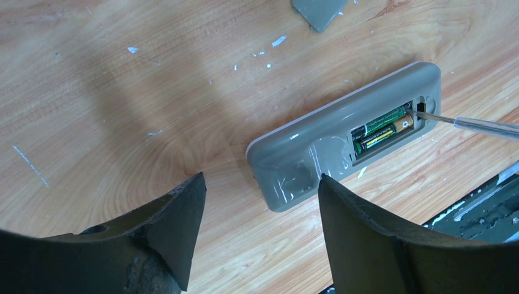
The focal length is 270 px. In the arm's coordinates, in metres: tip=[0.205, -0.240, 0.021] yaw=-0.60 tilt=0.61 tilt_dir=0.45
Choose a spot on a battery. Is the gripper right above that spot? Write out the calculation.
Battery: pixel (366, 130)
Going straight down, the gripper lands at: (261, 180)
Gap right in the picture: about 0.063 m
Gap up in the picture: about 0.025 m
Picture right, in the arm's axes = (cos(yaw), sin(yaw)) = (cos(-0.60), sin(-0.60)) = (0.825, -0.565)
Picture up, in the arm's axes = (-sin(yaw), cos(yaw)) = (0.565, 0.825)
Move = gap right * picture right + gap up * picture up = 0.063 * (0.825, -0.565) + 0.025 * (0.565, 0.825) = (0.066, -0.015) m
Target = tip + move = (0.205, -0.240) + (0.066, -0.015) = (0.271, -0.255) m
Distance to move = sqrt(0.066^2 + (-0.015)^2) = 0.068 m
Lined up (within 0.02 m)? 0.068 >= 0.02, so no
